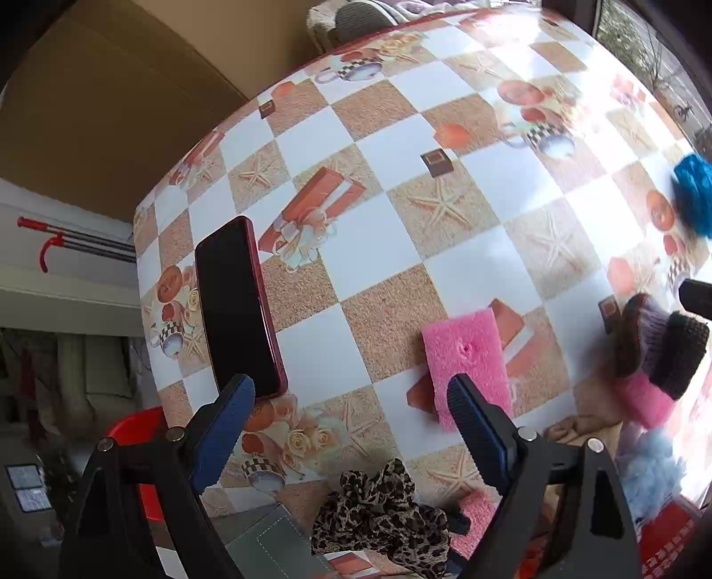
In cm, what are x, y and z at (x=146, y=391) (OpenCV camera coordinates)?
(-106.8, 46.0, 109.2)

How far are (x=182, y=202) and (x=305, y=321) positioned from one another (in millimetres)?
233

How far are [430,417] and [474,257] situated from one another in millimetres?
113

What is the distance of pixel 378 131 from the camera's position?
0.670 ft

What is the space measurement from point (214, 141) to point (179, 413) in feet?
1.076

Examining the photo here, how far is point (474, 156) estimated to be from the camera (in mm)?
176

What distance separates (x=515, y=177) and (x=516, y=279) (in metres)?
0.081

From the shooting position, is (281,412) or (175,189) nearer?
(281,412)

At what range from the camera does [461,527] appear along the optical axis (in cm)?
11.9

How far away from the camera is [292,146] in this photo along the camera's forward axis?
23.1 centimetres

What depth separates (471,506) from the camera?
0.131 metres

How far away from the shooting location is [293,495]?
0.196 metres

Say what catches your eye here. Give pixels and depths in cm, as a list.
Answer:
- red case (236, 303): 22.1 cm
- pink sponge (467, 360): 14.8 cm
- red bin (138, 427): 48.3 cm
- leopard-print scrunchie (383, 512): 13.5 cm

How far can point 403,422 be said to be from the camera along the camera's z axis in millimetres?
175

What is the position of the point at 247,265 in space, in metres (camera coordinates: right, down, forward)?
(-0.087, -0.033, 0.221)

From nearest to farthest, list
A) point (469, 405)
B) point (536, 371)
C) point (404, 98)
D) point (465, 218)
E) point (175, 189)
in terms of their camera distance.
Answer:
point (469, 405) → point (536, 371) → point (465, 218) → point (404, 98) → point (175, 189)

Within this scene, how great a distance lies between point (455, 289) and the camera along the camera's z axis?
17.4cm

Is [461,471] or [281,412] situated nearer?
[461,471]
